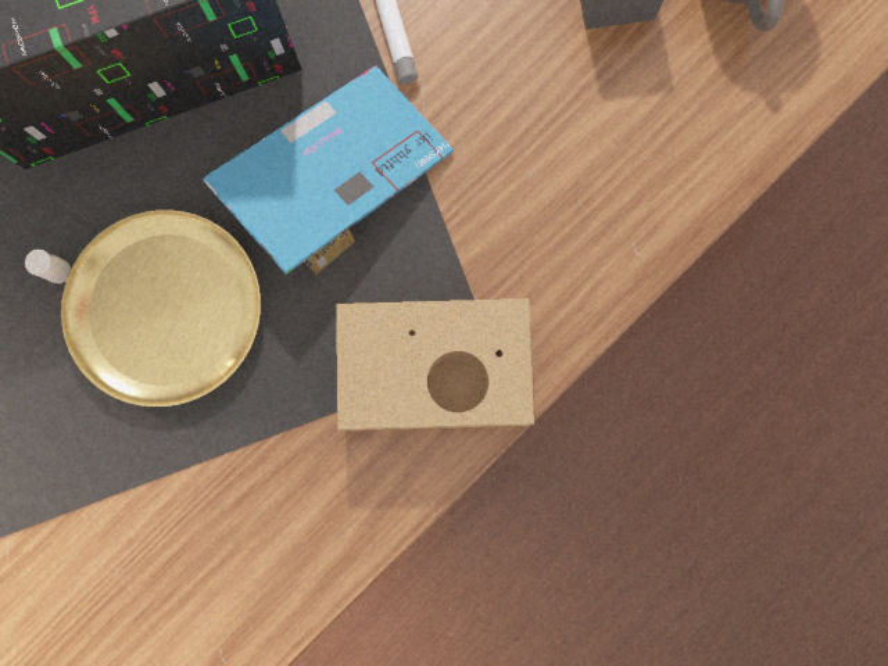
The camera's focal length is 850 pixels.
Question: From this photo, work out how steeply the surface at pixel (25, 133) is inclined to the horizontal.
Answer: 90 degrees

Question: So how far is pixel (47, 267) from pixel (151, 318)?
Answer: 7.4 centimetres

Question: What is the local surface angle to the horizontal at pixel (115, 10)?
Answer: 0 degrees

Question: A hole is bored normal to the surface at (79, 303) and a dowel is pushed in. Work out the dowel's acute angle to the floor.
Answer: 66 degrees

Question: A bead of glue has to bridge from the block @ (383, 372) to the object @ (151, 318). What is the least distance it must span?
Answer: 5.6 centimetres

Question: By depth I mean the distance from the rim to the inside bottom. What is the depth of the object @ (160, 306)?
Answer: 1.0 centimetres

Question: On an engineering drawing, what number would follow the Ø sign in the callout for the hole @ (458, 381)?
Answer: 4.0 centimetres

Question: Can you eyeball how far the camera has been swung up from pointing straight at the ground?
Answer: 8 degrees

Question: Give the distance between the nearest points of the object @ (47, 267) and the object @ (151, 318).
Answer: 0.5 centimetres

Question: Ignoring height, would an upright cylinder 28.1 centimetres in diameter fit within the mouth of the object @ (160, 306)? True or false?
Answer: False

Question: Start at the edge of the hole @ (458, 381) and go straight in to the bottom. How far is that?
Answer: 3.3 centimetres

